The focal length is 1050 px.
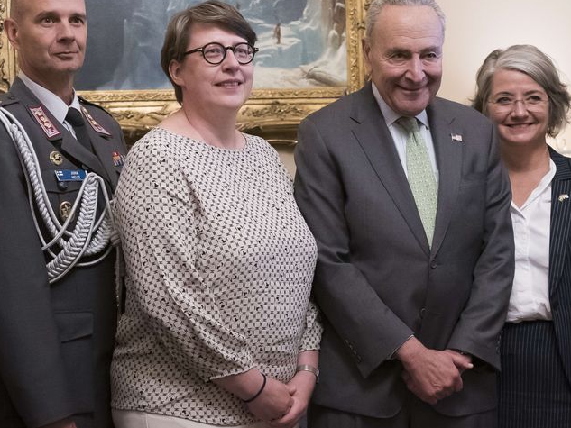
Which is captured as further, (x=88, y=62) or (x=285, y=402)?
(x=88, y=62)

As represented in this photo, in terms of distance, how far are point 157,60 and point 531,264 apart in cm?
237

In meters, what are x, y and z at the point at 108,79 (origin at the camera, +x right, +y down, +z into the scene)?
(-0.72, -0.55, 4.44)

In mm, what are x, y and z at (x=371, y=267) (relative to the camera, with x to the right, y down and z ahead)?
(196, 122, 2402)

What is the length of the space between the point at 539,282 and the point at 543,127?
401 millimetres

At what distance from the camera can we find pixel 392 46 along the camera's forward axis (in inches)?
96.6

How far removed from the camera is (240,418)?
7.30 feet

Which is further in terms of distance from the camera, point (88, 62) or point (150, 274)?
point (88, 62)

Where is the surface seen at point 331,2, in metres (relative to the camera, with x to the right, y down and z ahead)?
(0.20, -0.90, 4.50)

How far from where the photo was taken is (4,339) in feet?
7.32

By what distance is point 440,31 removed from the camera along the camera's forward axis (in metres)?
2.50

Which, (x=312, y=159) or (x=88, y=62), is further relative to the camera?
(x=88, y=62)

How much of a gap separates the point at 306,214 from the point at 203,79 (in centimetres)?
39

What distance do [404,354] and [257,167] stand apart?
533 mm

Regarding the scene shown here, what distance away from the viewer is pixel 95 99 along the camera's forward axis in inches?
174

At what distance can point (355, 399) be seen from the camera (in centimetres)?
236

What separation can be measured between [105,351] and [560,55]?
2932mm

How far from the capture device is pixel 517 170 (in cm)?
267

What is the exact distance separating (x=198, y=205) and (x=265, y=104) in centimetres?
229

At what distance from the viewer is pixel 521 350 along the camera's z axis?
249 centimetres

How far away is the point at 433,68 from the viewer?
8.13 ft
